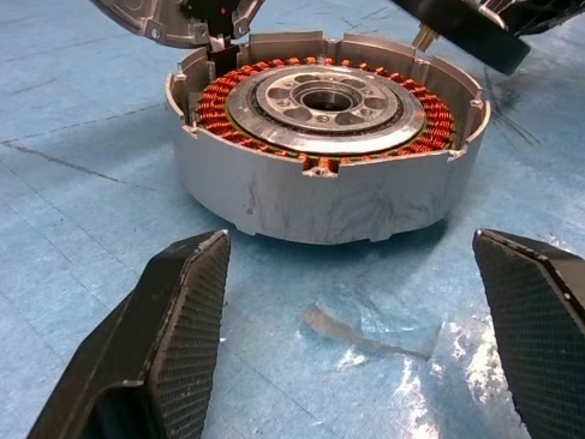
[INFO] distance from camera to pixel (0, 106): 18.8 cm
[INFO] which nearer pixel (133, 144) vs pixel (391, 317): Pixel (391, 317)
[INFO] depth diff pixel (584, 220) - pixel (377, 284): 2.6 cm
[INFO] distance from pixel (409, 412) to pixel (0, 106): 18.6 cm
